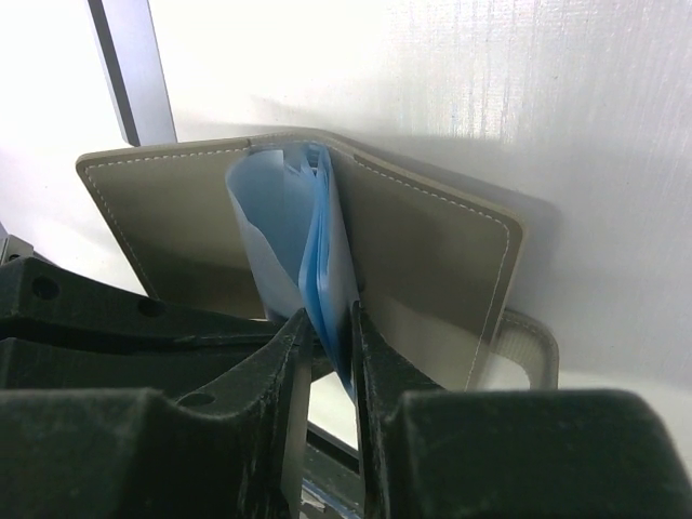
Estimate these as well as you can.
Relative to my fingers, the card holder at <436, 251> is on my right.
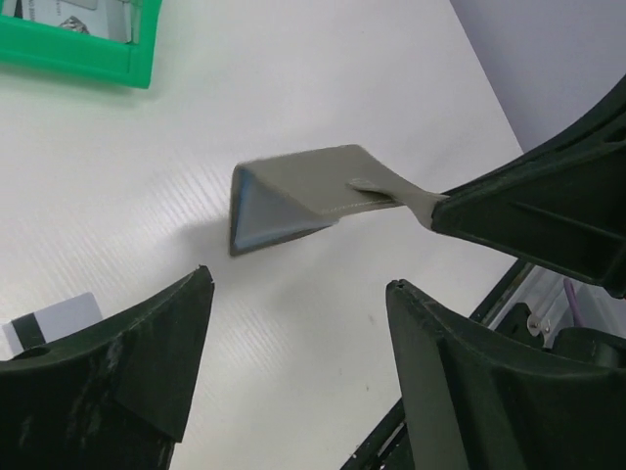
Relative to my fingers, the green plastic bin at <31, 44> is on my left.
